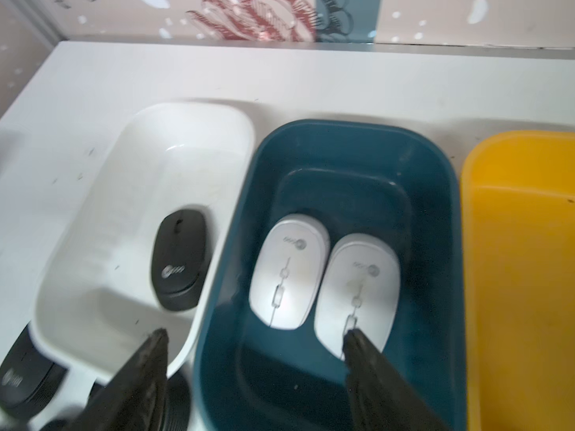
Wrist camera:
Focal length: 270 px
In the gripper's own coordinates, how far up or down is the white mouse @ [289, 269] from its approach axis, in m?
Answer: down: 0.073 m
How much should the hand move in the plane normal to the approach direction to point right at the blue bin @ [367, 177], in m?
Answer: right: 0.114 m / down: 0.024 m
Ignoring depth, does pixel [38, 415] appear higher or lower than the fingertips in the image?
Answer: lower
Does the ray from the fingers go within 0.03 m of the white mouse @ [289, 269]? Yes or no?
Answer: no
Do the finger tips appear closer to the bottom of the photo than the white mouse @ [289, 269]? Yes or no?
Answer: yes
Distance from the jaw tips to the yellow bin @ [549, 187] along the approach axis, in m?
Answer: 0.153 m
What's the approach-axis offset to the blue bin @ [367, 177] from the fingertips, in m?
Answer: 0.193 m
